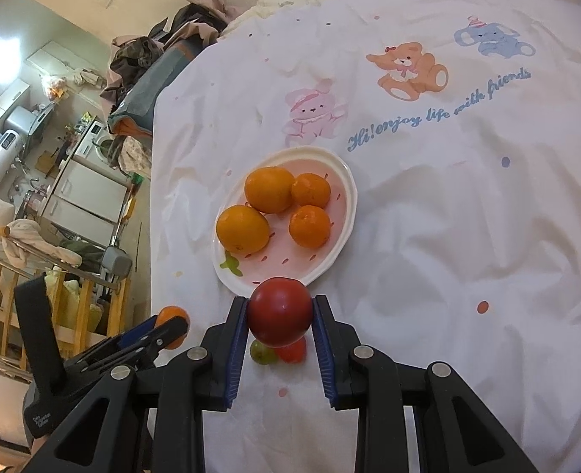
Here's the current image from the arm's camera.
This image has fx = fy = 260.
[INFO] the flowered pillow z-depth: Not found
[INFO] the green fruit distance from viewpoint: 23.6 centimetres
[INFO] pixel of the plate: (347, 193)
[INFO] red tomato pixel: (279, 311)
[INFO] line length the surface at (123, 314) to the surface at (360, 251): 148.2 centimetres
